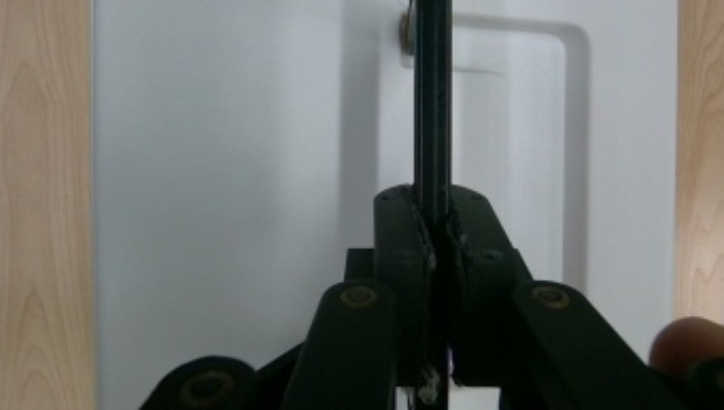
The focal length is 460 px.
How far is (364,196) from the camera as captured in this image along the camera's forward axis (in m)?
0.174

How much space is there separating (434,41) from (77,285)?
26.9cm

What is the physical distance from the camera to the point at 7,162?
0.267m

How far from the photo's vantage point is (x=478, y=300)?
0.076 meters

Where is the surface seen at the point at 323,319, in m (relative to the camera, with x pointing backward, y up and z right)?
(-0.067, -0.017, -0.005)

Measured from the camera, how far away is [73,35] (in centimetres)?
26.7

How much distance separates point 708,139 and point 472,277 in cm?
35.2

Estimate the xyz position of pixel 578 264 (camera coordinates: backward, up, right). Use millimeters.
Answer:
(-188, -25, 91)

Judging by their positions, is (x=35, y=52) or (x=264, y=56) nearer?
(x=264, y=56)

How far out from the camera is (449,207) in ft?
0.304

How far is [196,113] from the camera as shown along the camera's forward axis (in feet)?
0.544

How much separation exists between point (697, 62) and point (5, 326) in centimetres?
48.1

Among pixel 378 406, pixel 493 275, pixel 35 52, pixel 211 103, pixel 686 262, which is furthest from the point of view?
pixel 686 262

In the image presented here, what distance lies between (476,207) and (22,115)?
27.8 cm

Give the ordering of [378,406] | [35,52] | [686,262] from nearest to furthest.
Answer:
[378,406] → [35,52] → [686,262]

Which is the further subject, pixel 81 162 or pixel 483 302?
pixel 81 162

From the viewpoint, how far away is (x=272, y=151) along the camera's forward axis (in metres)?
0.170

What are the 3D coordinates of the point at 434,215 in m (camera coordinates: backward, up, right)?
(-0.091, -0.002, 0.015)

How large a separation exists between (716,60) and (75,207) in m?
0.443

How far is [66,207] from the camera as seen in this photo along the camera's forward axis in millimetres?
272

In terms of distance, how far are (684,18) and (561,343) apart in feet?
1.202

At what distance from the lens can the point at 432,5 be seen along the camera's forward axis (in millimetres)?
87
